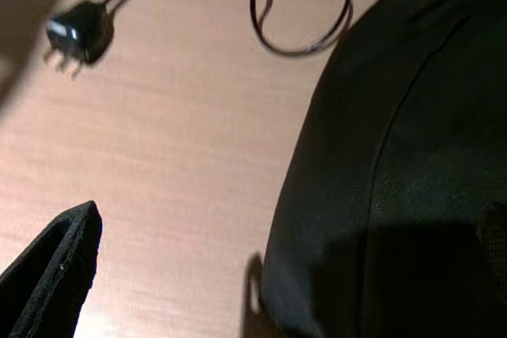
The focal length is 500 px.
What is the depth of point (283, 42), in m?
0.35
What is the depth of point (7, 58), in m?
0.32
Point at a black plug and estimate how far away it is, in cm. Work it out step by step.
Location: (81, 28)
Opposite edges: (45, 57), (111, 17)
Span in pixels = √((111 - 45)² + (57 - 17)²) = 77 px
Real span ≈ 5.1 cm
Depth = focal length × real span / span in pixels = 500 × 5.1 / 77 = 33.1 cm
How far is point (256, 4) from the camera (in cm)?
35.6
